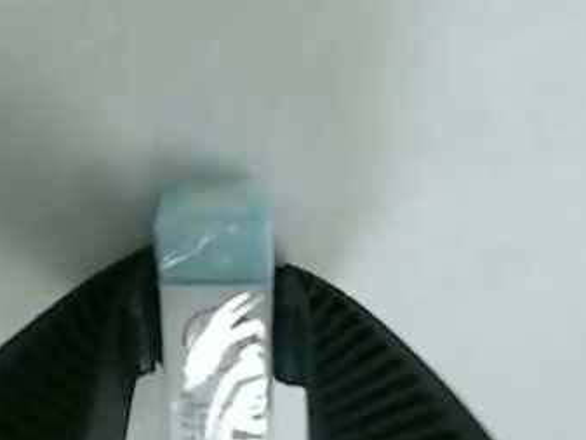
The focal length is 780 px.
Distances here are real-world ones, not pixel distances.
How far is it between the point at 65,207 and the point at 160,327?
0.073 feet

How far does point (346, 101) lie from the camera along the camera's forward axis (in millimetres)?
113

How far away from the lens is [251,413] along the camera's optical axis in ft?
0.394

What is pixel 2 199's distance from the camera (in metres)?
0.108

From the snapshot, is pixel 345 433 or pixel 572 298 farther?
pixel 572 298

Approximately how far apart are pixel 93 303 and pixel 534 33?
2.91 inches

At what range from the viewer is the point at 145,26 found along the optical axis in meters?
0.102

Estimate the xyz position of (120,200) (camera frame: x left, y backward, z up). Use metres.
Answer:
(0.025, -0.113, 0.003)

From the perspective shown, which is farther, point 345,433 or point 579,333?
point 579,333

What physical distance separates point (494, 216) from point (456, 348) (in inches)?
0.97

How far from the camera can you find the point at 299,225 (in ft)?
0.394

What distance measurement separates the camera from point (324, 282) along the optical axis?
11.9cm

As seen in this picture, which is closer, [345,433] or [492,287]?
[345,433]

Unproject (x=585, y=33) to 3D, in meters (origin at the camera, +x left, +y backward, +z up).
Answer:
(-0.043, -0.116, 0.027)

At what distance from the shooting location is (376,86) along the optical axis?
0.113m

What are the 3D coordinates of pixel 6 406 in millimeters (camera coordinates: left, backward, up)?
(33, -91, -21)

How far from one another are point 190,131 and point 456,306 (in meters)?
0.054

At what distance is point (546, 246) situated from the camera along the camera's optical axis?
0.131 m

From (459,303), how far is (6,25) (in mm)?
83

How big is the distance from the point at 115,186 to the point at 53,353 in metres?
0.025

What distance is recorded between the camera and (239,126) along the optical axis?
11.1 cm
